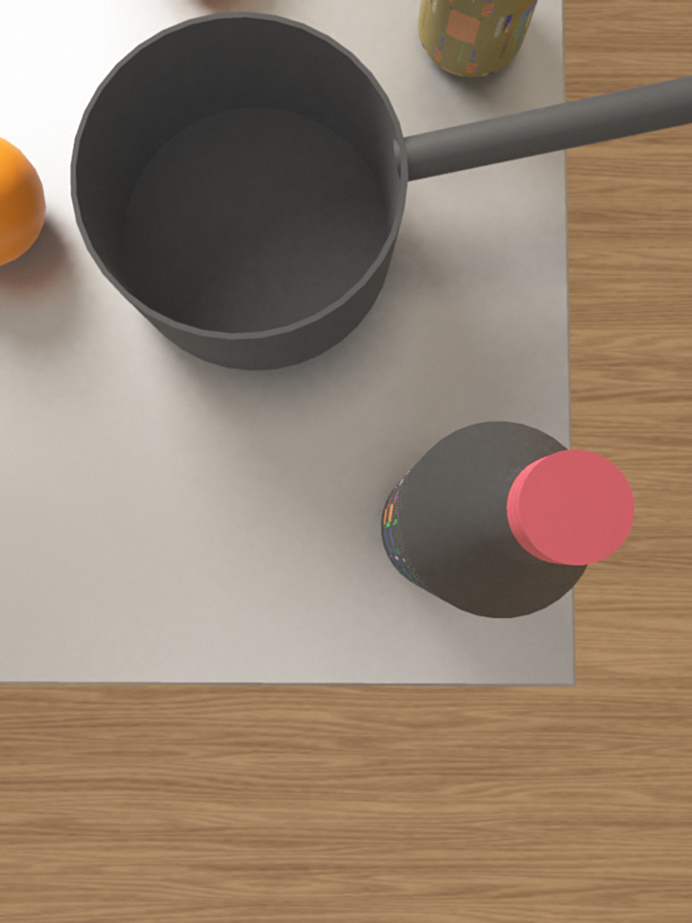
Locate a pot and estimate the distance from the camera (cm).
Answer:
(280, 179), 54.9 cm

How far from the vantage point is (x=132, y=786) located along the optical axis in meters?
1.110

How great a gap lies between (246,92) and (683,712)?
92.0 centimetres

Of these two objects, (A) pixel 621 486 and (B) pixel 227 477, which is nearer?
(A) pixel 621 486

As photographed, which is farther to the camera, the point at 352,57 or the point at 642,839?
the point at 642,839

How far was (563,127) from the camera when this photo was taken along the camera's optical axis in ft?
1.459

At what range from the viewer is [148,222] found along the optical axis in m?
0.547

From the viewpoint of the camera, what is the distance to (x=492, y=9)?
48.3 centimetres

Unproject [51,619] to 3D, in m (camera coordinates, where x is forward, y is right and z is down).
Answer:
(0.529, -0.171, 0.092)

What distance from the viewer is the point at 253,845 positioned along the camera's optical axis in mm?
1105

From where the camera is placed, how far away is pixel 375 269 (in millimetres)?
451

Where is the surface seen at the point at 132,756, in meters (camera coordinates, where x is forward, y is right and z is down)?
(1.114, -0.262, 0.362)

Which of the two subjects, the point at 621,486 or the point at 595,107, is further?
the point at 595,107

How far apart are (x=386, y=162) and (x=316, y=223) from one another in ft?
0.206

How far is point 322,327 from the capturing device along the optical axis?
0.472m

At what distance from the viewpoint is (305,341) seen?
48.7 cm

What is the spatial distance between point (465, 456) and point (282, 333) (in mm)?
155

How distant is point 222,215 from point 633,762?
0.880m
